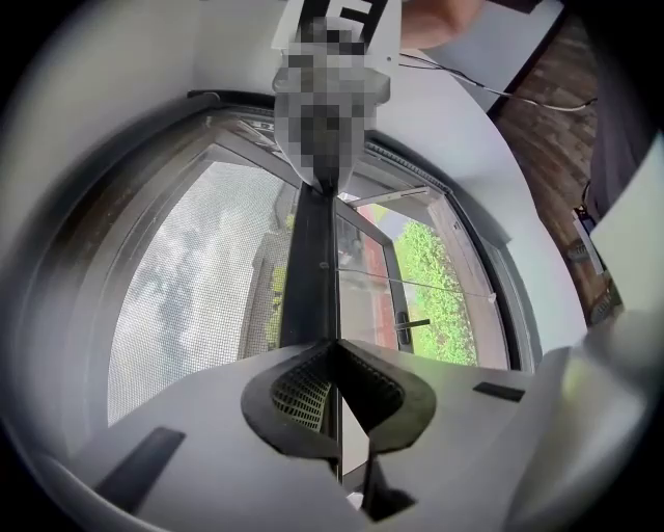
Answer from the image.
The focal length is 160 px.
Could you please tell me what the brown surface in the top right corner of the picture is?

It is a floor with a wood-plank look.

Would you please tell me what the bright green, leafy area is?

It is green foliage seen outside through the window.

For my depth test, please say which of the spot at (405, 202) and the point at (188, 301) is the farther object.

The spot at (405, 202).

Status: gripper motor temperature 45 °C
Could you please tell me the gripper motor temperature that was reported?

45 °C

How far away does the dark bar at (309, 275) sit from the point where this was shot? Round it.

Around 5 in.

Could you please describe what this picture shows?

A wide-angle view from a gripper shows its pale body and dark fingers in front of a dark-framed window, with an open section letting in a view of greenery and part of a person standing on the right.

